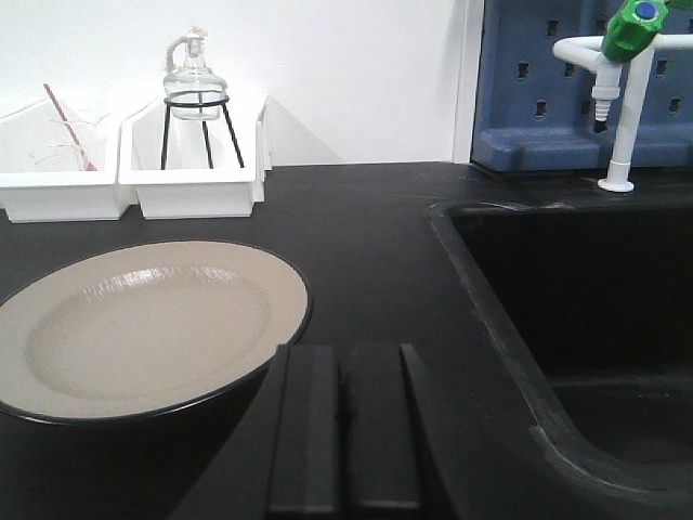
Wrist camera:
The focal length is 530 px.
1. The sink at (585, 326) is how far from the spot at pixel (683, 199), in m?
0.205 m
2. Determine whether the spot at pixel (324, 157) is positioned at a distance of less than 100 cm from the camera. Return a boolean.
true
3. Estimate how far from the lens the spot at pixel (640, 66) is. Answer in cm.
66.0 cm
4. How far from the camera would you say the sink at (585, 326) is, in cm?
74.2 cm
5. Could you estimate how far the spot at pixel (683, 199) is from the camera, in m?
0.687 m
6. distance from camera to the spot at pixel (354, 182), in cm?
77.6 cm
